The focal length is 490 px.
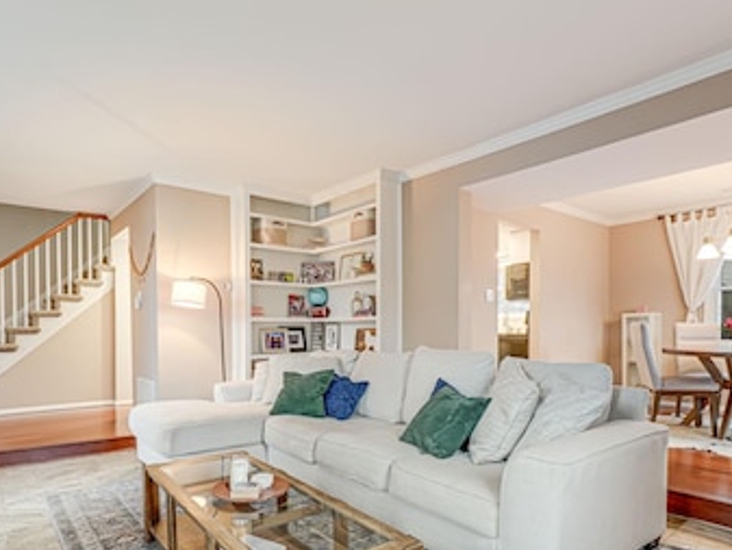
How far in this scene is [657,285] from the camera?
20.7 feet

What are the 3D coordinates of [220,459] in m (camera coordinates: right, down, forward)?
(-0.73, 0.93, 2.33)

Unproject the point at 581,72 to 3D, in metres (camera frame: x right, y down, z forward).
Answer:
(1.20, -1.10, 2.99)

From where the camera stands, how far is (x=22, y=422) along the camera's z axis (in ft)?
16.1

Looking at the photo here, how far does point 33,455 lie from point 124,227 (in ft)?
9.23

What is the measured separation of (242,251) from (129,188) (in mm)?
1340

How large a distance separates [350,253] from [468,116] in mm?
2125

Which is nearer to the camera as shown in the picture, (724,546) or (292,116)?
(724,546)

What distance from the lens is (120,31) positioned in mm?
2509

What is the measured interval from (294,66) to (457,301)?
2.21 metres

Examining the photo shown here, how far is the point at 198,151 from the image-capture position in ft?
13.5

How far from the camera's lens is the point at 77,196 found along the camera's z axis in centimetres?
539

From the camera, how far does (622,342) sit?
20.0 ft

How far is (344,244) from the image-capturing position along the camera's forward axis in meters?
5.08

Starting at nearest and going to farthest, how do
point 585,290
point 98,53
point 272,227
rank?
1. point 98,53
2. point 272,227
3. point 585,290

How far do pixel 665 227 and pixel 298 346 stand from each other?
4726 mm

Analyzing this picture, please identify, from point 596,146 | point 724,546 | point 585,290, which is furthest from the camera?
point 585,290

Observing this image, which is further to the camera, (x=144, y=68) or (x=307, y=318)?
(x=307, y=318)

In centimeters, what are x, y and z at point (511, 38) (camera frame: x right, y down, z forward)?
(71, -113, 264)

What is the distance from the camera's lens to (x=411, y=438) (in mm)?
2418

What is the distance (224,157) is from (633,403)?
138 inches

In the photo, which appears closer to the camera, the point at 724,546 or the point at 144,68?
the point at 724,546

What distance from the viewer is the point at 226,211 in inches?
198
